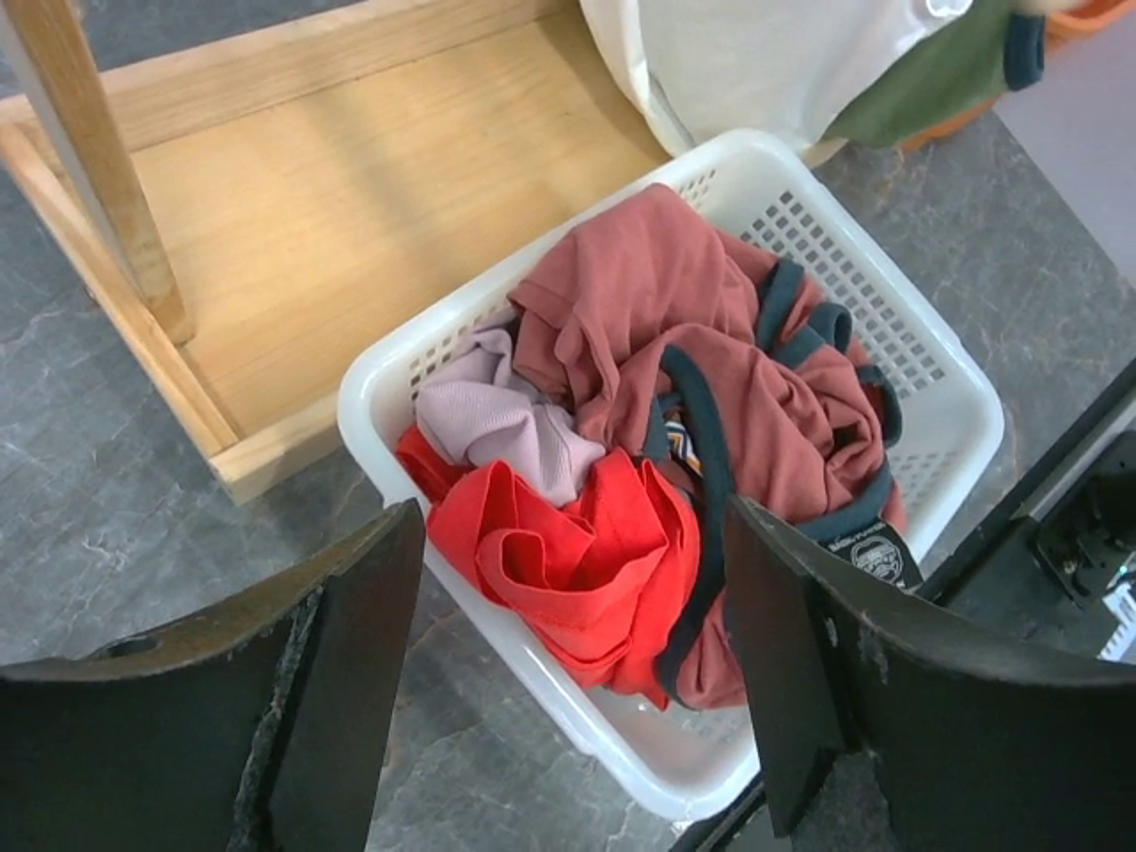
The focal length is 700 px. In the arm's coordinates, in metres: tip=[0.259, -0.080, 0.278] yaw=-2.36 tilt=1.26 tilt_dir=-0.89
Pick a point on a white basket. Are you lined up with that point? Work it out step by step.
White basket: at (684, 764)
Going straight down, the gripper lands at: (463, 604)
Gap right in the image ≈ 0.107 m
Gap up in the image ≈ -0.067 m
Image right, in the arm's axes = (cos(yaw), sin(yaw)) = (cos(-2.36), sin(-2.36)) = (-0.710, -0.704)
Image up, in the arm's axes = (-sin(yaw), cos(yaw)) = (0.704, -0.710)
Move = gap right × image right + gap up × image up = 0.107 × (-0.710, -0.704) + (-0.067) × (0.704, -0.710) = (-0.123, -0.028) m
Target = tip + move = (0.259, -0.080) + (-0.123, -0.028) = (0.136, -0.108) m
Distance to move = √((-0.123)² + (-0.028)²) = 0.126 m
Lined up (within 0.02 m)? 0.126 ≥ 0.02, so no
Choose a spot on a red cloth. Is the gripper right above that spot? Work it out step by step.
Red cloth: at (526, 560)
Going straight down, the gripper lands at: (463, 604)
Gap right in the image ≈ 0.020 m
Gap up in the image ≈ 0.014 m
Image right, in the arm's axes = (cos(yaw), sin(yaw)) = (cos(-2.36), sin(-2.36)) = (-0.710, -0.704)
Image up, in the arm's axes = (-sin(yaw), cos(yaw)) = (0.704, -0.710)
Move = gap right × image right + gap up × image up = 0.020 × (-0.710, -0.704) + 0.014 × (0.704, -0.710) = (-0.004, -0.024) m
Target = tip + move = (0.259, -0.080) + (-0.004, -0.024) = (0.255, -0.104) m
Distance to move = √((-0.004)² + (-0.024)²) = 0.024 m
Lined up (within 0.02 m)? 0.024 ≥ 0.02, so no
